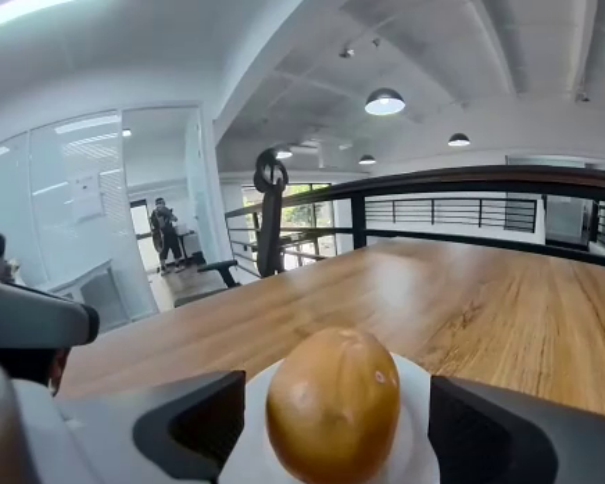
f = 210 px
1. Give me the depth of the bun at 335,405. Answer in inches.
2.4 in.
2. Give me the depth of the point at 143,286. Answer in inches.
83.0 in.
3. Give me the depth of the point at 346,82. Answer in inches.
146.7 in.
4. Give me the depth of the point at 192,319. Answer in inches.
11.7 in.
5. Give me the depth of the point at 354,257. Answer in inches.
20.1 in.
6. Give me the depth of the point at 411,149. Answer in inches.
215.4 in.
